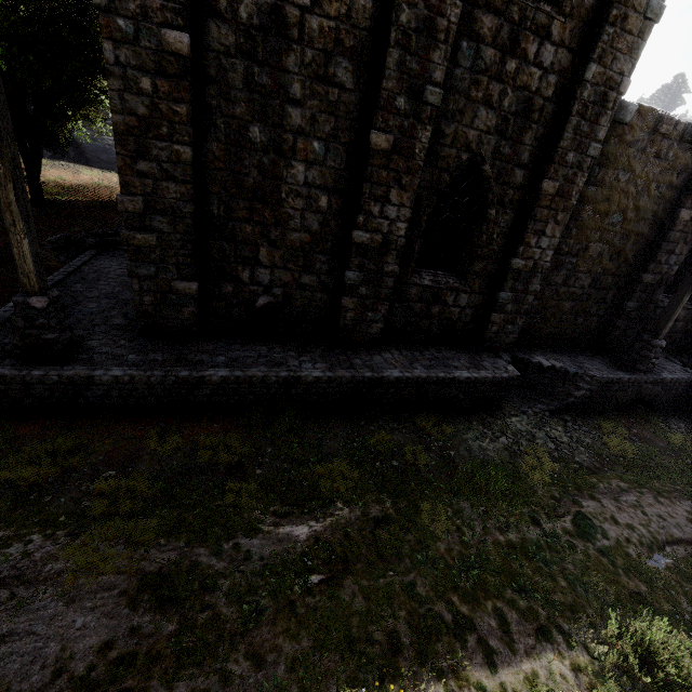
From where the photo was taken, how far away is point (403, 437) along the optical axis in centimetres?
809

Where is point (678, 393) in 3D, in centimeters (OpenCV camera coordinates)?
(1152, 163, 1198)

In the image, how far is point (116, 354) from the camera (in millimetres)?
7383

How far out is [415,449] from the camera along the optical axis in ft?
24.9

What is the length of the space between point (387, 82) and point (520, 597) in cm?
926

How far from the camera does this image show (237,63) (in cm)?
632

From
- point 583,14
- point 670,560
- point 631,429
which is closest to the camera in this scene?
point 670,560

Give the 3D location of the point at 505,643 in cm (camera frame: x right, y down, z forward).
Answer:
(215, 401, 466)

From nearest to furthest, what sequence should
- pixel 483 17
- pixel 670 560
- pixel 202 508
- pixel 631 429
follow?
pixel 202 508 → pixel 670 560 → pixel 483 17 → pixel 631 429

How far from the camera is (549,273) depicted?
10539 millimetres

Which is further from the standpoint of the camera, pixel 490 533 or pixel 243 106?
pixel 243 106

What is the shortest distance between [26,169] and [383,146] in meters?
18.3

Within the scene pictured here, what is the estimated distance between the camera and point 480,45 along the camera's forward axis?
7.14m

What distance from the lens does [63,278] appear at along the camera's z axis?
10.1 m

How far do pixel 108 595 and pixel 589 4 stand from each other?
528 inches

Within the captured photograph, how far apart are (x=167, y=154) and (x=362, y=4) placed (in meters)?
4.53

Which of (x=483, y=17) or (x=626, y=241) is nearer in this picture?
(x=483, y=17)

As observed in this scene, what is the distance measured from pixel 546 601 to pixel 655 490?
205 inches

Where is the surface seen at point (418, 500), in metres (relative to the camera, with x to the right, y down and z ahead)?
(1.37, 2.90, 6.50)

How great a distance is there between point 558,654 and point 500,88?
1031cm

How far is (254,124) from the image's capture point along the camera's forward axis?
6.84m

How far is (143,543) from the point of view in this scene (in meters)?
4.78

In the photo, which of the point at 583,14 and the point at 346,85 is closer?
the point at 346,85
